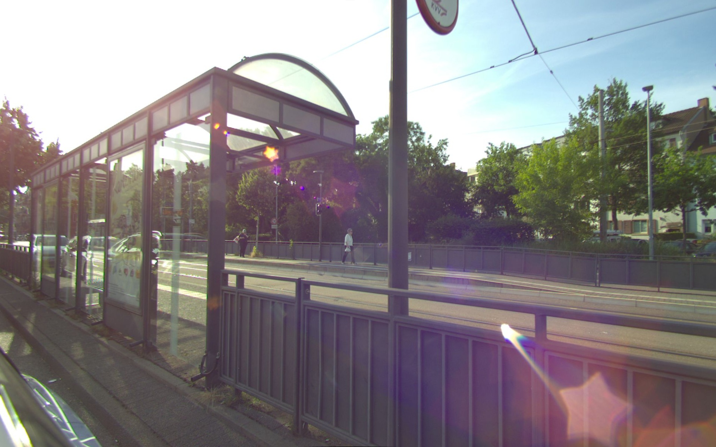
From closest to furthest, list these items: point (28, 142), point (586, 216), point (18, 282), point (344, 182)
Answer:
point (18, 282)
point (28, 142)
point (586, 216)
point (344, 182)

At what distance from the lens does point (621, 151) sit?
115ft

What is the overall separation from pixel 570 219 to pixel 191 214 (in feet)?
143

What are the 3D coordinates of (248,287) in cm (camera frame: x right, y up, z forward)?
(-324, -195, 1154)

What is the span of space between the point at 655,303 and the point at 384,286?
6.98 meters

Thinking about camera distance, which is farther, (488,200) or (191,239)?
(191,239)

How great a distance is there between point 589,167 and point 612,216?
19.3 metres

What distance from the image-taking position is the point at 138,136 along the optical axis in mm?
4145

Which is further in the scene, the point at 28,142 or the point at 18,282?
the point at 28,142

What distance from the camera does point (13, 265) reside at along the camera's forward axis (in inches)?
392

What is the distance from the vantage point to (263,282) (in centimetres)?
1256

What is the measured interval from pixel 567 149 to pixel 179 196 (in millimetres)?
23504

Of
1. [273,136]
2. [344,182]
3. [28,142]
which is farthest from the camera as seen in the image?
[344,182]

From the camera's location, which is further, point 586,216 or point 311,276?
point 586,216

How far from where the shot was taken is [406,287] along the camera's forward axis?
38.2ft

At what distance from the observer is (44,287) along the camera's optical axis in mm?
7139

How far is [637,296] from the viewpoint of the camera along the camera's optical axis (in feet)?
28.7

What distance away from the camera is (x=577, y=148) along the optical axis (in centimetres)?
2404

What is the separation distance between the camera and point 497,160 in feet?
111

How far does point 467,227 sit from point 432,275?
16.4 m

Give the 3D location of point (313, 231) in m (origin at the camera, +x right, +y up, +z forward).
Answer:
(-3.36, -0.75, 31.96)

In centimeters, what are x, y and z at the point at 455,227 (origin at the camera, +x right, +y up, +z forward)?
(733, -34, 2659)

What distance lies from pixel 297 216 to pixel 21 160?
63.5 ft
